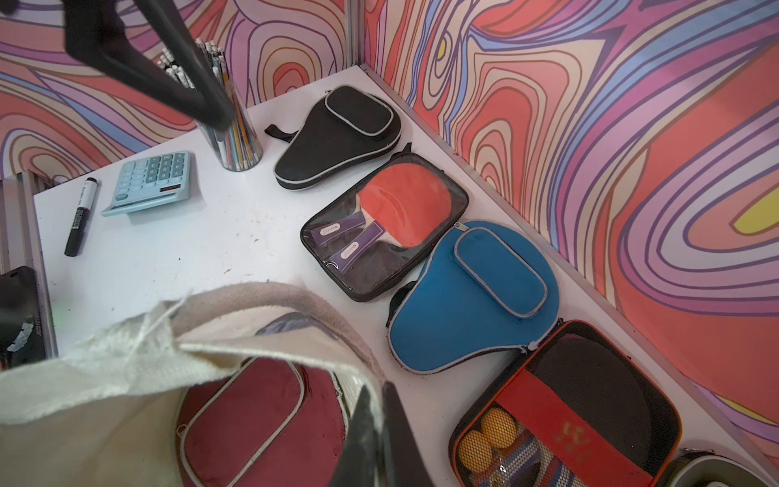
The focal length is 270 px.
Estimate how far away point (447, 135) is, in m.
0.612
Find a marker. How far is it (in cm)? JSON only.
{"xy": [90, 185], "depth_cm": 48.9}
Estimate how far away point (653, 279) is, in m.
0.405
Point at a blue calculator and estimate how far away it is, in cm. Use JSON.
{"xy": [152, 183], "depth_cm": 48.3}
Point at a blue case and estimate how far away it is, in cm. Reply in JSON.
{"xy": [480, 305], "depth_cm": 40.8}
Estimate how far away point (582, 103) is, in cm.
38.2
